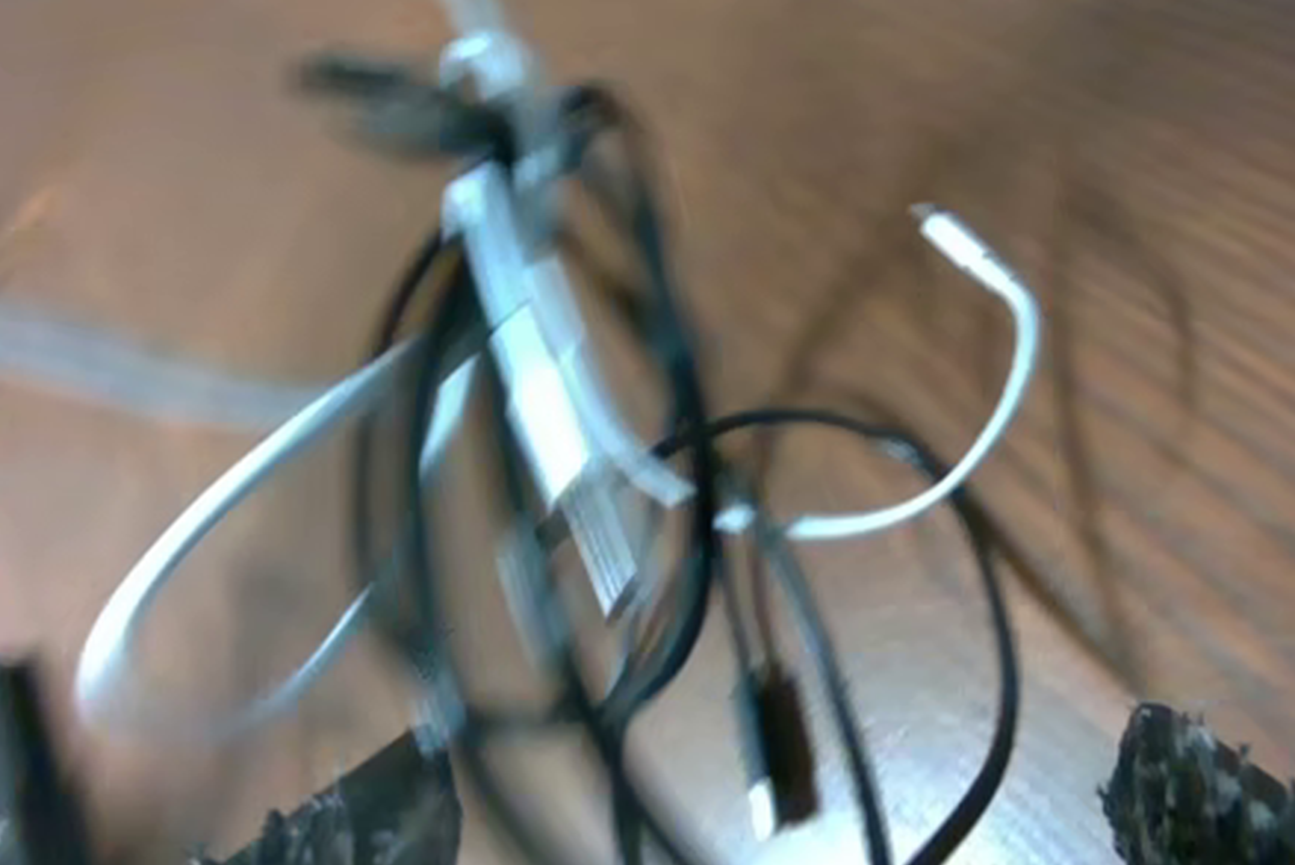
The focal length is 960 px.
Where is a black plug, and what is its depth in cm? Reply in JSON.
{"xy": [780, 754], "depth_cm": 27.2}
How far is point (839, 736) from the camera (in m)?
0.26
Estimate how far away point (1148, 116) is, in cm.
25.6
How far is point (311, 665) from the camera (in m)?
0.41
